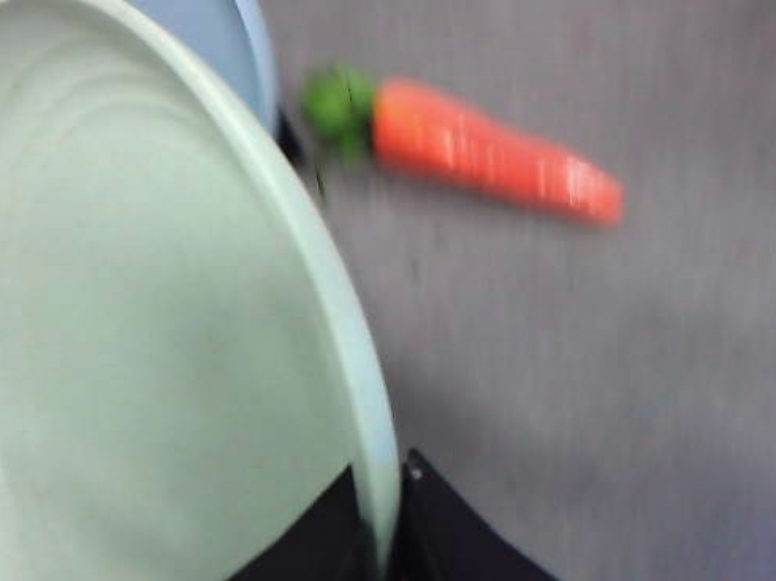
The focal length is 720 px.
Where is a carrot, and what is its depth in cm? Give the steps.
Pixel: (417, 130)
Opposite edges: (302, 97), (618, 184)
Size in the image = √((618 − 302)² + (184 − 97)²) = 328 px
True size ≈ 18.5 cm
Depth = focal length × true size ÷ size in the image = 720 × 18.5 ÷ 328 = 40.6 cm
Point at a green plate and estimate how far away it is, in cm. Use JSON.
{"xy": [149, 372], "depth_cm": 16.7}
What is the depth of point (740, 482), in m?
0.312
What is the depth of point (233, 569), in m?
0.162
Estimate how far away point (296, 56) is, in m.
0.466
